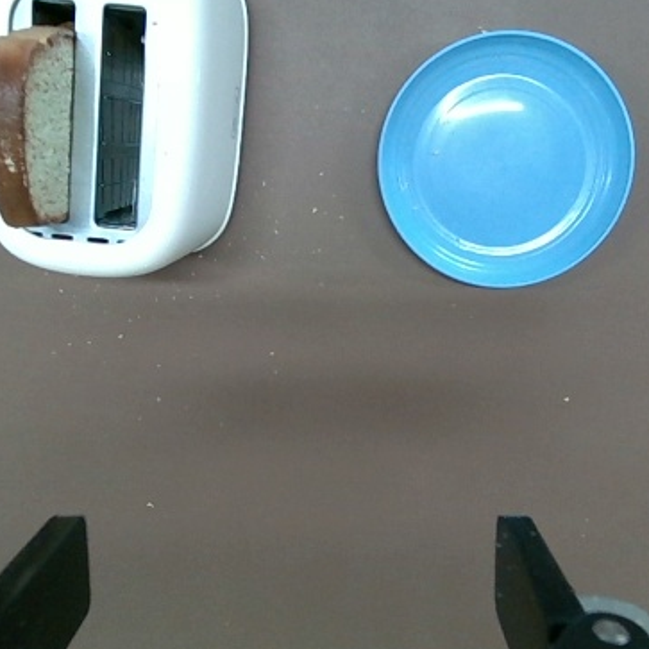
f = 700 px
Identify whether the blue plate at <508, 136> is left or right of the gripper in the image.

Right.

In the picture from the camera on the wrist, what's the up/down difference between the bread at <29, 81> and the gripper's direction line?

Up 13.9 centimeters.

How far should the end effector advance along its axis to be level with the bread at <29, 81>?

19.0 centimeters.

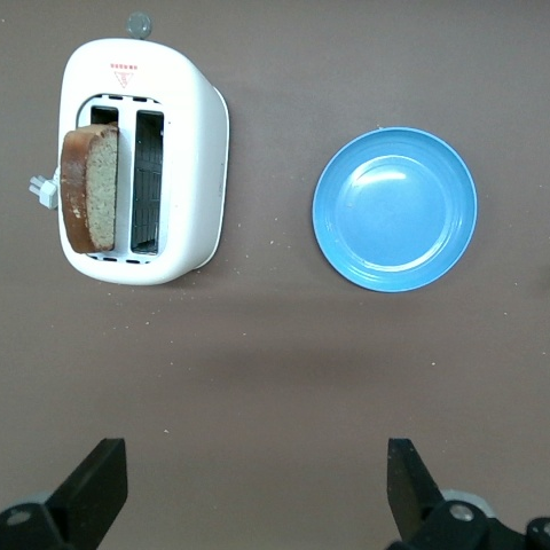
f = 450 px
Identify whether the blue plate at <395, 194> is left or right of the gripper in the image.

Right.

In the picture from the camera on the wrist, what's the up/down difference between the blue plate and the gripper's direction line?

Up 13.5 centimeters.

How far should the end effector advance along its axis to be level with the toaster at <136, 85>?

24.4 centimeters.

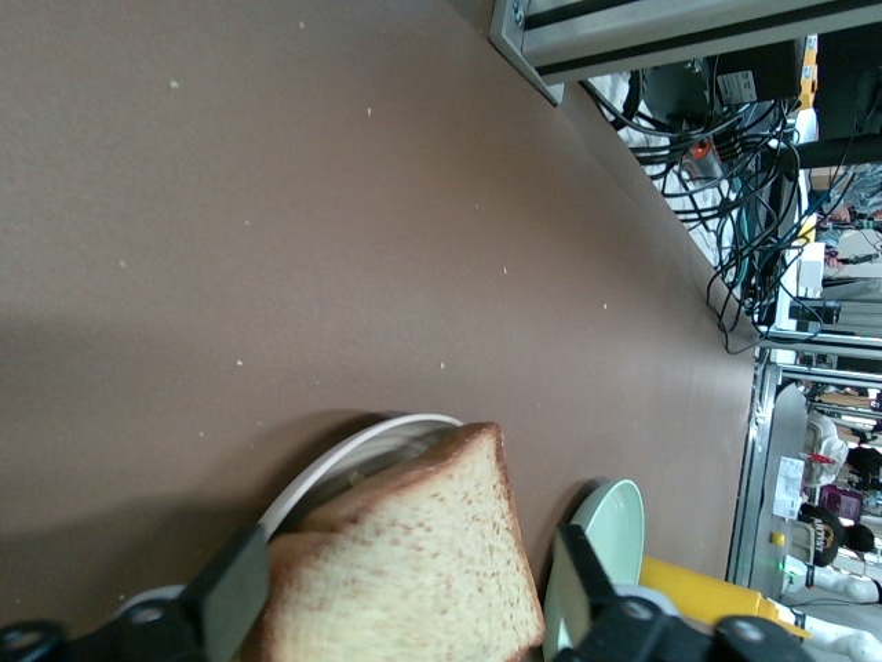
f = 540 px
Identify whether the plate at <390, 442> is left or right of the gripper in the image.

Left.

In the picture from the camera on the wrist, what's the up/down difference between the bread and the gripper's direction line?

Down 3.4 centimeters.

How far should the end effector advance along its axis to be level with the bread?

4.5 centimeters.

